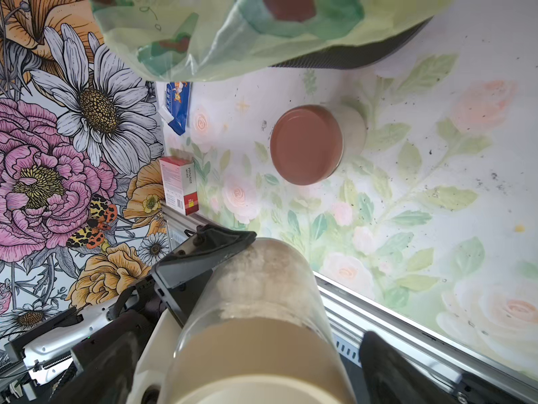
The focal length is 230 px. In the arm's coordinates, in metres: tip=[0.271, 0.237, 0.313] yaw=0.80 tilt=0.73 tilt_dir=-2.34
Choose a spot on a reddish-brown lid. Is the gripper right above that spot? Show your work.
Reddish-brown lid: at (307, 136)
Spot straight below the gripper: (404, 171)
Gap right in the image ~ -0.081 m
Gap up in the image ~ 0.046 m
Image right, in the arm's axes = (cos(yaw), sin(yaw)) = (cos(0.80), sin(0.80)) = (0.697, 0.717)
Image up, in the arm's axes = (-sin(yaw), cos(yaw)) = (-0.717, 0.697)
Move = gap right * image right + gap up * image up = -0.081 * (0.697, 0.717) + 0.046 * (-0.717, 0.697) = (-0.089, -0.026) m
New position = tip + move = (0.271, 0.237) + (-0.089, -0.026) = (0.182, 0.211) m
Length of the move = sqrt((-0.089)**2 + (-0.026)**2) = 0.093 m
Lined up (within 0.02 m)? 0.093 >= 0.02, so no
